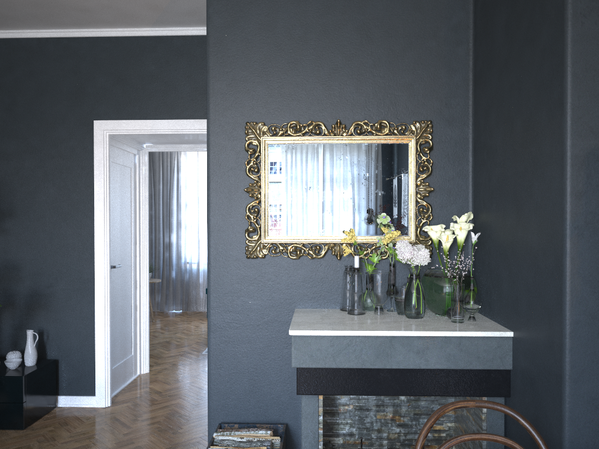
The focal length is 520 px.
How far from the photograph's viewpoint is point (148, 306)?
5.09 m

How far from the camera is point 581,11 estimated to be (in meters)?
1.80

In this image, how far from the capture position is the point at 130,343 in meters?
4.83

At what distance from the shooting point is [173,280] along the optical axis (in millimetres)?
8771

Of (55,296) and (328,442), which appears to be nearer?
(328,442)

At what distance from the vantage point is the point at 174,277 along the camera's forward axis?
8763 mm

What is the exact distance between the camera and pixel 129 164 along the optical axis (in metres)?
4.80

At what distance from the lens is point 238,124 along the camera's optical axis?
2947 millimetres

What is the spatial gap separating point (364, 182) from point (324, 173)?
227mm

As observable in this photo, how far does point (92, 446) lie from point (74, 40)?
10.0 feet

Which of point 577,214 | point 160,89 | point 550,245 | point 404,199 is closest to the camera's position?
point 577,214

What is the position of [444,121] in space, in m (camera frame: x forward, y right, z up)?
(2.90, 0.81, 0.62)

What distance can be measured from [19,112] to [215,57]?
7.01ft

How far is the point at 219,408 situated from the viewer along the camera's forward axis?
9.76 feet

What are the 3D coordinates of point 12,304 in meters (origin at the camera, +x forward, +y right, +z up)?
(4.18, -2.31, -0.58)

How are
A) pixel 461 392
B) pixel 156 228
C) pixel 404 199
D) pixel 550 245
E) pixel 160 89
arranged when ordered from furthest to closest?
pixel 156 228 > pixel 160 89 > pixel 404 199 > pixel 461 392 > pixel 550 245

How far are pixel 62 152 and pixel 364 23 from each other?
8.61ft

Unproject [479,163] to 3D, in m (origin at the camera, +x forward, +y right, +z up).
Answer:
(2.78, 0.97, 0.37)

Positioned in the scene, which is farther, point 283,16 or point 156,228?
point 156,228

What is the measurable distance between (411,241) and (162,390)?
2809 mm

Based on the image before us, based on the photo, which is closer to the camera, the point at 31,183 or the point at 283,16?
the point at 283,16

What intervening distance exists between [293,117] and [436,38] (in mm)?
912

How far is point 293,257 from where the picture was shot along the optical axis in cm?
291
